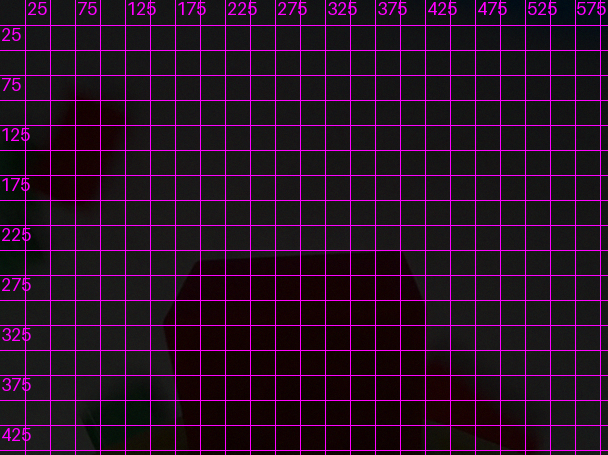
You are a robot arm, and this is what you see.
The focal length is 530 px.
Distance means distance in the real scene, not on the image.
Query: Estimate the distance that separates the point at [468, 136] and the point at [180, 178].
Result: 15.9 centimeters
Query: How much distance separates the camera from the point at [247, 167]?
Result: 29.8 centimeters
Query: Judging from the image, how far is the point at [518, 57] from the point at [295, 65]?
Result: 11.6 centimeters
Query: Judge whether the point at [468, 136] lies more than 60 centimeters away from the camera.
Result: No
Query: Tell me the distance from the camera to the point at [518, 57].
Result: 27.6 centimeters
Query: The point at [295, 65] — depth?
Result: 29.9 centimeters
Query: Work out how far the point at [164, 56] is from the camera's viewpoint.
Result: 31.5 centimeters
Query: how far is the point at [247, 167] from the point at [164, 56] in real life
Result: 8.5 centimeters
